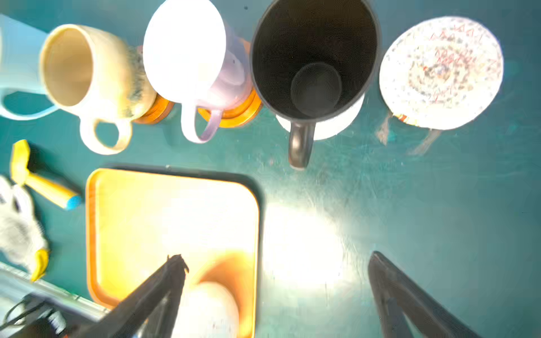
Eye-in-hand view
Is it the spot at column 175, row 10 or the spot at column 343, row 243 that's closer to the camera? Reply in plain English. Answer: Should be the spot at column 175, row 10.
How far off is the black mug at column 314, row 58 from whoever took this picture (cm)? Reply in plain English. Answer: Depth: 20.8 cm.
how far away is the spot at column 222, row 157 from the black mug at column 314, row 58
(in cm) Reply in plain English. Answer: About 16.7 cm, straight-line.
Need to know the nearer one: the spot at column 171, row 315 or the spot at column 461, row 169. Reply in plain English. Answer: It's the spot at column 171, row 315.
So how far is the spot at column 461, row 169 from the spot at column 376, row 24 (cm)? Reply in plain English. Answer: approx 18.0 cm
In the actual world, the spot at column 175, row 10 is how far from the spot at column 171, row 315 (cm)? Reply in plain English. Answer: roughly 22.1 cm
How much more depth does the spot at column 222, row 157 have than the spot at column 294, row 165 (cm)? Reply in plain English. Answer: 11.0 cm farther.
